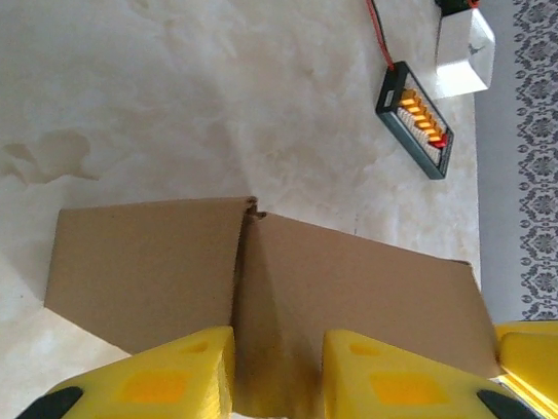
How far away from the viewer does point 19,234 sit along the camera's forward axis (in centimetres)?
19.6

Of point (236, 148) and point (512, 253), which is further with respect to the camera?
point (512, 253)

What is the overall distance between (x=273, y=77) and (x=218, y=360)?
0.908ft

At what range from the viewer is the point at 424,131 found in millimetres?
459

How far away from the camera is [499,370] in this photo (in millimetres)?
185

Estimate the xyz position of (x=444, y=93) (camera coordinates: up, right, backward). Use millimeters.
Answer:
(155, 222, -538)

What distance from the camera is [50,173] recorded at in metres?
0.206

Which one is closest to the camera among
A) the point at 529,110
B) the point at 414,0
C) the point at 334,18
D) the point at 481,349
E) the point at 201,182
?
the point at 481,349

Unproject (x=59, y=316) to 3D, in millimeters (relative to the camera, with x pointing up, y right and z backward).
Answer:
(-56, -114, -209)

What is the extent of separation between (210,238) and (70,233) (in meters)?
0.113

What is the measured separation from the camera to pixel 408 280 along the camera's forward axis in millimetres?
158

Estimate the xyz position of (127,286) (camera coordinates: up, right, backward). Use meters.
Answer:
(-0.027, -0.054, -0.143)

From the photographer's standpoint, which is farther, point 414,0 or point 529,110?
point 529,110

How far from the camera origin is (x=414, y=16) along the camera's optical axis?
482 mm

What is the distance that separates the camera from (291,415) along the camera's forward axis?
0.294ft

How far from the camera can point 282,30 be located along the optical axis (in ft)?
1.064

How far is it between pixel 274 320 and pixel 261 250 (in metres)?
0.018

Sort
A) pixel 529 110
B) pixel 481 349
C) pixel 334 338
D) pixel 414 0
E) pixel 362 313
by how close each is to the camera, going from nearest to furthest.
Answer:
pixel 334 338 < pixel 362 313 < pixel 481 349 < pixel 414 0 < pixel 529 110

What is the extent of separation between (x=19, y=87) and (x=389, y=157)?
0.348 meters

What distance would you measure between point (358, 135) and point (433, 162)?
0.426 ft

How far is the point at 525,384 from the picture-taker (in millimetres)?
173

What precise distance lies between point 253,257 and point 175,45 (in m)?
0.202

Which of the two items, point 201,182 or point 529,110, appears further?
point 529,110
